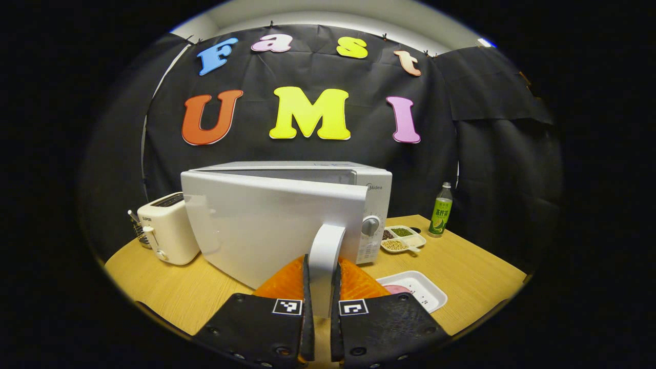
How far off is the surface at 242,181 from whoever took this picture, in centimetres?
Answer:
15.4 cm
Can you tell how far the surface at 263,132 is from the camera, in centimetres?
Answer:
59.1 cm
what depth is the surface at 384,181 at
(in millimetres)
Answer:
272 mm
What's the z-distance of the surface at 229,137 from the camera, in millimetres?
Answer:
552 mm
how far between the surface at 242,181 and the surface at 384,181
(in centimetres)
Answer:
22.1 cm
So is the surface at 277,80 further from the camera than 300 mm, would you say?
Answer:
yes
